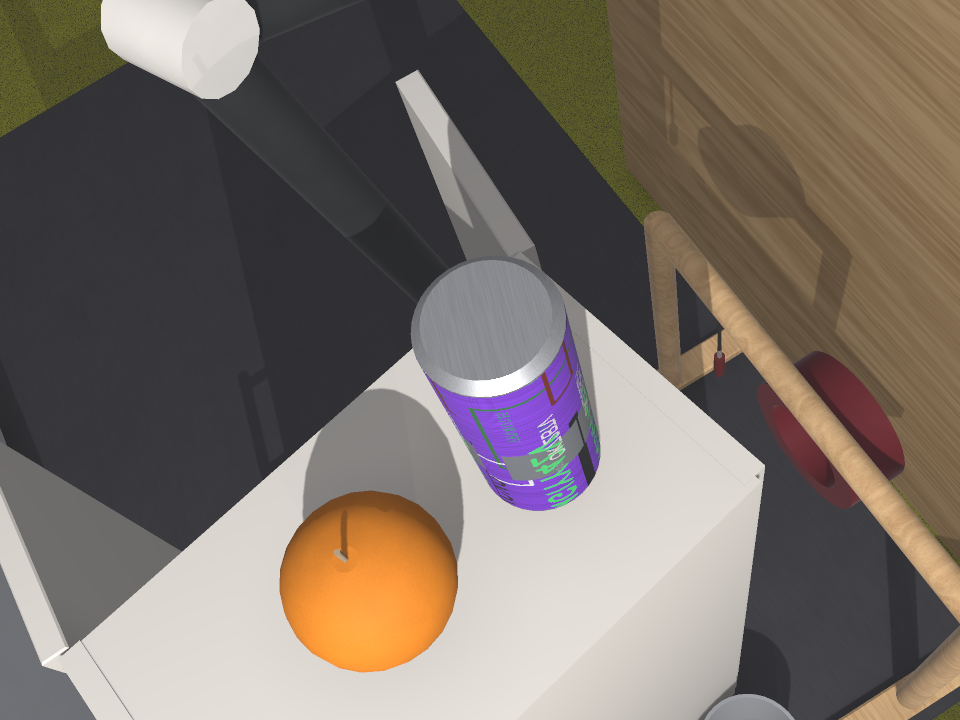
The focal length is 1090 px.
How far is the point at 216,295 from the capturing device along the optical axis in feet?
4.265

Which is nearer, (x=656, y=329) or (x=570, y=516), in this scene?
(x=570, y=516)

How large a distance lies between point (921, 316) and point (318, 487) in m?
1.230

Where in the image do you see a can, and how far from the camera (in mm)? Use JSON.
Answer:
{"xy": [509, 378], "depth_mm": 352}

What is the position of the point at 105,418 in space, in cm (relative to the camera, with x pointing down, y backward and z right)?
(6.7, -125.7, -43.2)

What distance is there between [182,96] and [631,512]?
1.161m

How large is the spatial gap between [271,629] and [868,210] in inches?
48.03

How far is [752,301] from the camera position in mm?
2118

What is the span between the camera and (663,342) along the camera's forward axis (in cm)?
103.7

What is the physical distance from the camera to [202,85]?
22.14 inches

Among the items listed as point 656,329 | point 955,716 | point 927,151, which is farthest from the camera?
point 955,716

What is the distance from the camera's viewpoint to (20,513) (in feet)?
1.742

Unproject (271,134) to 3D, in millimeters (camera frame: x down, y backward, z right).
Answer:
(-134, -645, -123)

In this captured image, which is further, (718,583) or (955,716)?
(955,716)

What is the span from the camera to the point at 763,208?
5.919 feet

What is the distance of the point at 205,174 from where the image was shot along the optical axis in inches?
54.39

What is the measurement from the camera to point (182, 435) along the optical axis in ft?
4.030

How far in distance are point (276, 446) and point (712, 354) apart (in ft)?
1.579
